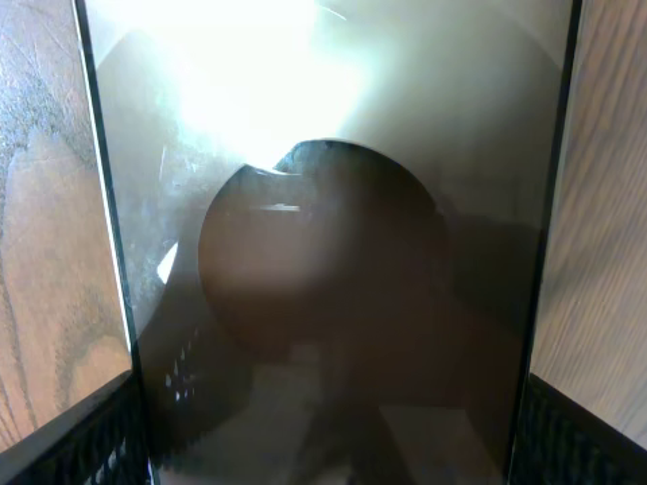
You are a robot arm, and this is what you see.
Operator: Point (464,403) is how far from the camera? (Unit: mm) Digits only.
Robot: 90
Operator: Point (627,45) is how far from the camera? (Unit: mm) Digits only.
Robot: 219
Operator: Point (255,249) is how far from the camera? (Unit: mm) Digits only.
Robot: 85
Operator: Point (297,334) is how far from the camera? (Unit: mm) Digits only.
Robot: 88
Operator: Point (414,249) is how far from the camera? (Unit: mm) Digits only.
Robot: 86
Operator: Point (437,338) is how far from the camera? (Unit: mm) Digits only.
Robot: 89
